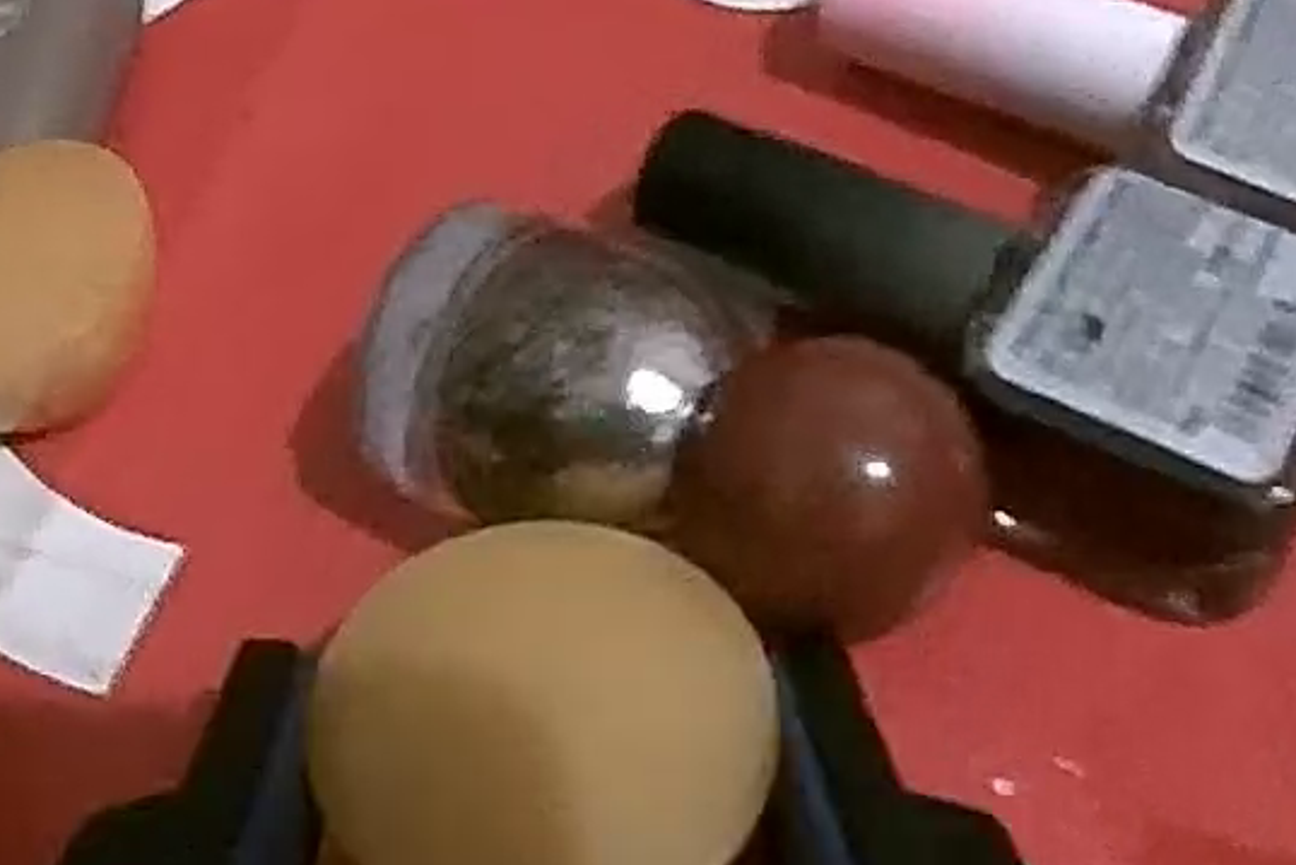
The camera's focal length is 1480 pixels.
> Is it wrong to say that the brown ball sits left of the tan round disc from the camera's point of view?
yes
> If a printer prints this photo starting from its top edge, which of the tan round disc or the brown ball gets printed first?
the brown ball
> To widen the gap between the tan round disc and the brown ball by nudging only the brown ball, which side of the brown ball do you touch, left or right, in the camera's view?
left
